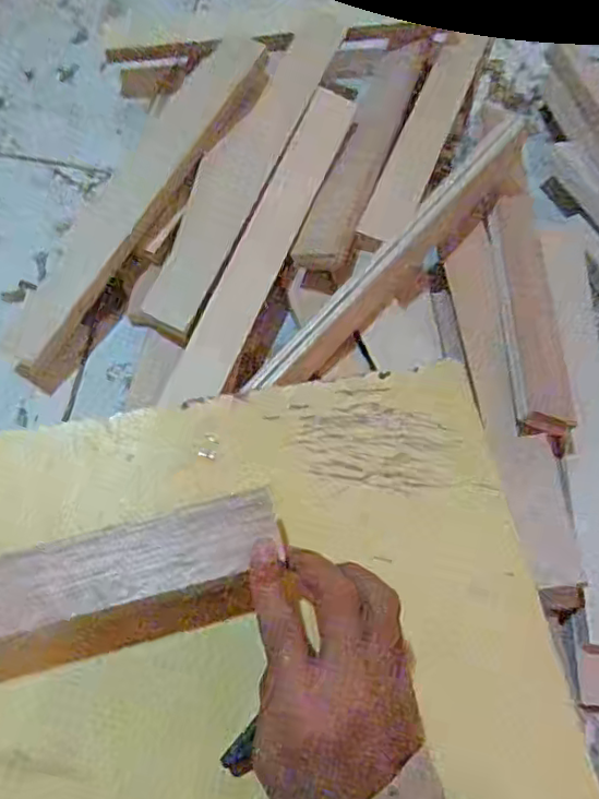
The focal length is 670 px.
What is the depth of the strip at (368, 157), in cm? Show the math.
Edges: (410, 44), (313, 269)
Real size ≈ 22.3 cm
Size in pixels = √((410 − 313)² + (269 − 44)²) = 245 px
Depth = focal length × real size / size in pixels = 670 × 22.3 / 245 = 61.0 cm
